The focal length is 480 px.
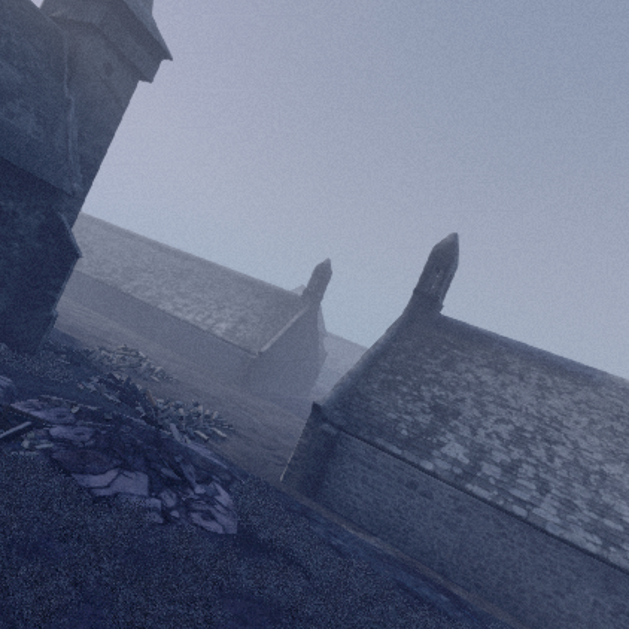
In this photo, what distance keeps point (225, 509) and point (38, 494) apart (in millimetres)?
5223

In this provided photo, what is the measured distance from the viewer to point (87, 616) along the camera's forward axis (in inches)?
276

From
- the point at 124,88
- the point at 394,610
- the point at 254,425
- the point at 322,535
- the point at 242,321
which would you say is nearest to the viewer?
the point at 394,610

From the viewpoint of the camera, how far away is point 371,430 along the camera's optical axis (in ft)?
58.5

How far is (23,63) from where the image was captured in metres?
17.4

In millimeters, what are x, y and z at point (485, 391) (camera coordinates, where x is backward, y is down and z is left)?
(-19896, 3138, -6822)

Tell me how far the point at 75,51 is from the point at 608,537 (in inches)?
1048

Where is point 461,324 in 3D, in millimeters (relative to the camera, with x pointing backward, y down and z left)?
(-23594, 493, -6957)

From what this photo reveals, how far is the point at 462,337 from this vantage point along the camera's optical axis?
22741mm

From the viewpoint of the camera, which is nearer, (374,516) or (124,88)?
(374,516)

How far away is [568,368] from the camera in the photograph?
21.5m

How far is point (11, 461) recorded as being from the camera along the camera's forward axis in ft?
32.3

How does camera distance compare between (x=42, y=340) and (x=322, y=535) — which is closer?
(x=322, y=535)

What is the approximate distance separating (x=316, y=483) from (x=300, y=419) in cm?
1683

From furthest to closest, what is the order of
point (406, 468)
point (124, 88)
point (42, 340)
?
point (124, 88) > point (42, 340) > point (406, 468)

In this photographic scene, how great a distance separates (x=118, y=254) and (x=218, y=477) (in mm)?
40708

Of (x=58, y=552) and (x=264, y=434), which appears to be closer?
(x=58, y=552)

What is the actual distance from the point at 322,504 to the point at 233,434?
6058mm

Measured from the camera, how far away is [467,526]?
16.0m

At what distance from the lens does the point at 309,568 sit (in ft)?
38.4

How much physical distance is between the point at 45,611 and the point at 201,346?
33629 millimetres

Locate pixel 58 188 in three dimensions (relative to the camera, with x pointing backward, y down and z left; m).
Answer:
(-17.53, -4.78, 9.79)

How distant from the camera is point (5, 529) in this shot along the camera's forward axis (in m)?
7.67
